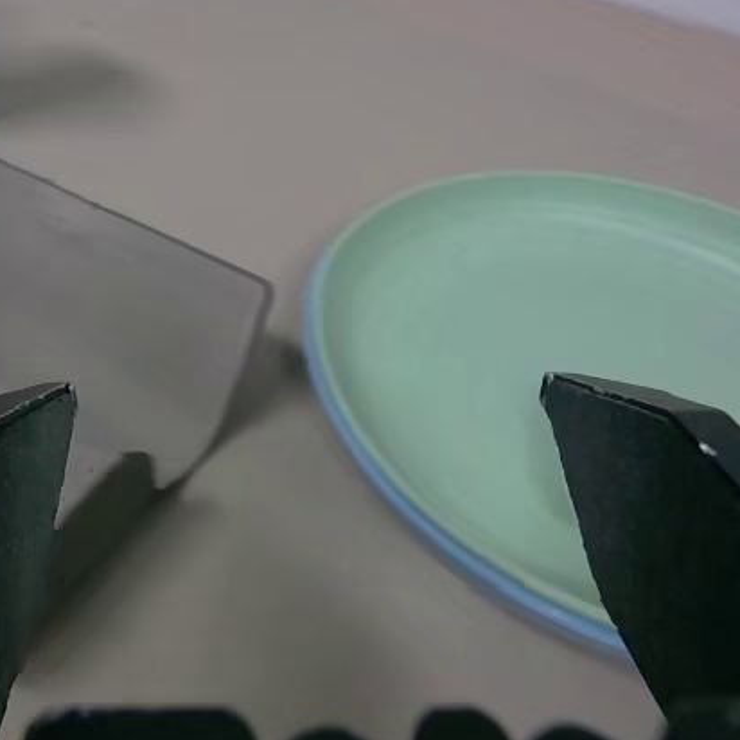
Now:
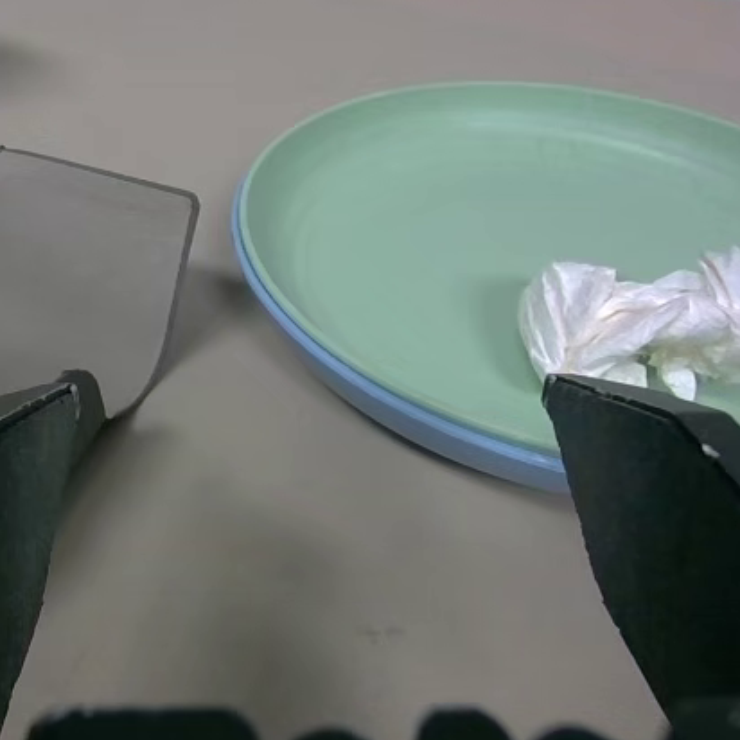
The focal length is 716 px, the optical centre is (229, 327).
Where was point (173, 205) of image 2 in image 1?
[246, 289]
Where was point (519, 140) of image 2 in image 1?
[613, 237]
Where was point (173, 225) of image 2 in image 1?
[244, 307]
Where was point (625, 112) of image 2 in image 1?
[732, 224]
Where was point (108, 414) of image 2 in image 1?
[158, 484]
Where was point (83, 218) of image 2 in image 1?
[162, 287]
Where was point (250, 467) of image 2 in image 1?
[284, 555]
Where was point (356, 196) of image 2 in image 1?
[434, 279]
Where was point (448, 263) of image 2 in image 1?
[515, 363]
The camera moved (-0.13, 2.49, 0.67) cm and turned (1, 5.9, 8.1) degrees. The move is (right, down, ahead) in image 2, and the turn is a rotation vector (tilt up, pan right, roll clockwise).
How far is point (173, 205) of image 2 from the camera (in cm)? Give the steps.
Match in image 1: (246, 289)
Lens distortion: small
Corrected for the turn = (246, 289) rotated by (-1, -5.9, -8.1) degrees = (168, 305)
Shift in y = 305 - 205 = 100 px
Pixels from centre = 305 - 327 = -22 px
Depth = (focal length * move down - pixels from centre * move ahead) / shift = (716 * 2.49 - (-22) * 0.67) / 100 = (1782.84 - (-14.74)) / 100 = 1797.58 / 100 = 18.0 cm
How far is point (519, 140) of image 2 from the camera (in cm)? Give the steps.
Match in image 1: (613, 237)
Lens distortion: small
Corrected for the turn = (613, 237) rotated by (-1, -5.9, -8.1) degrees = (508, 208)
Shift in y = 208 - 140 = 68 px
Pixels from centre = 208 - 327 = -119 px
Depth = (focal length * move down - pixels from centre * move ahead) / shift = (716 * 2.49 - (-119) * 0.67) / 68 = (1782.84 - (-79.73)) / 68 = 1862.57 / 68 = 27.4 cm
